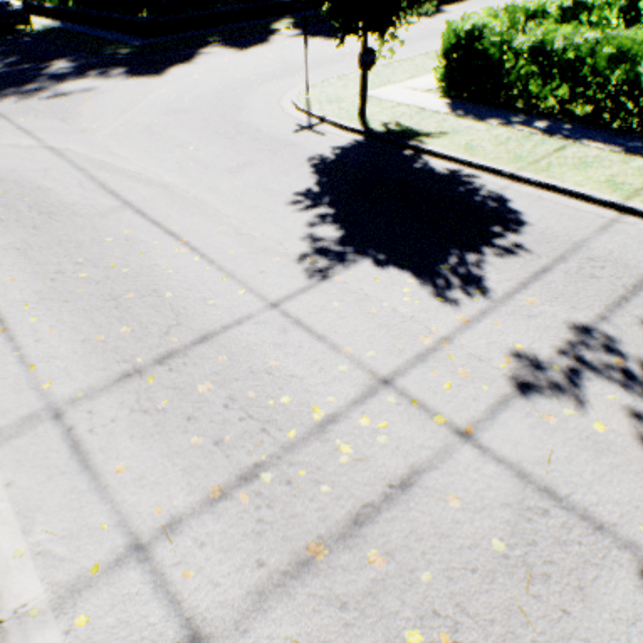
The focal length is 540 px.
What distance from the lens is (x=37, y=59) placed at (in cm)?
2027

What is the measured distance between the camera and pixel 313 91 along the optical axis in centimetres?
1426

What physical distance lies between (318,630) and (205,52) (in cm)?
2102

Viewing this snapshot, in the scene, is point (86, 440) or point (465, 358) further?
point (465, 358)

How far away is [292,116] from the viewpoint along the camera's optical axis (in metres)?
12.7

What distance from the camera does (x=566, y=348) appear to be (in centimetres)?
597

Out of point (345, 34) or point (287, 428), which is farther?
point (345, 34)

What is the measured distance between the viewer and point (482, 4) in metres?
27.5

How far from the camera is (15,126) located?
42.1 feet

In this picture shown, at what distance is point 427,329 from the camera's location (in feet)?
20.4

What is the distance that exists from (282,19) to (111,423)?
1035 inches

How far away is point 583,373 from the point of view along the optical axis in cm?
567

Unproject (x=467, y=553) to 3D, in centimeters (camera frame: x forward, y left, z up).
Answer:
(419, -103, -165)

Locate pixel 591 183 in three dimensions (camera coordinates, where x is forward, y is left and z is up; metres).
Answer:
(9.02, -4.37, 2.29)

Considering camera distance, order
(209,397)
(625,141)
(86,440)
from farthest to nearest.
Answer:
1. (625,141)
2. (209,397)
3. (86,440)

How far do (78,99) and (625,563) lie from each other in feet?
53.7

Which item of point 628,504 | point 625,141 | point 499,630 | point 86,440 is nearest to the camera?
point 499,630

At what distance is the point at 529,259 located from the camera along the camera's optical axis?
291 inches

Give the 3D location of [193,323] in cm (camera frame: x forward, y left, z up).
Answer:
(631, 154, 0)

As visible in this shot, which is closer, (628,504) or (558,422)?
(628,504)

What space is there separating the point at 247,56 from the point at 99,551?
746 inches

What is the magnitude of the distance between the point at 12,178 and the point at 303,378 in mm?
8187

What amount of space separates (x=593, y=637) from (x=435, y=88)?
13268 millimetres
